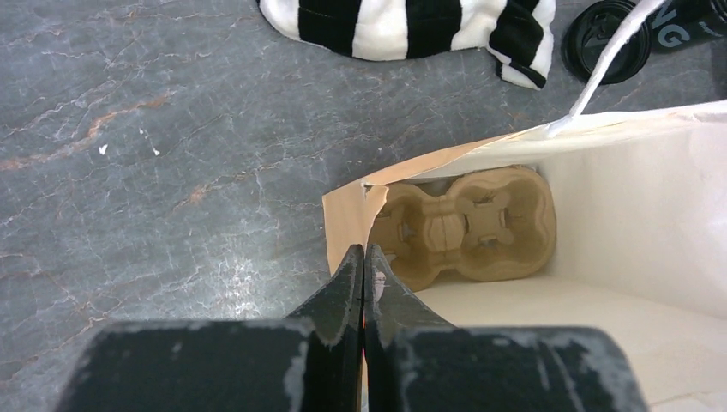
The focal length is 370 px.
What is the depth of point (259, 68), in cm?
38.2
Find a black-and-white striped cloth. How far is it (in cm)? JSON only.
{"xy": [377, 30], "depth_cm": 36.1}
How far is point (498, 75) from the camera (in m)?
0.427
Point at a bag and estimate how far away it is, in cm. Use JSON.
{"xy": [629, 281], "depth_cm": 27.0}
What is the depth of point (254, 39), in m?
0.382
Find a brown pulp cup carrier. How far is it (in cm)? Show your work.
Location: (477, 231)
Edges: (456, 180), (469, 277)
Size in the image = √((469 - 456)² + (277 - 180)²) = 98 px
Real size ≈ 9.5 cm
Depth = focal length · real size / size in the image = 370 · 9.5 / 98 = 35.9 cm
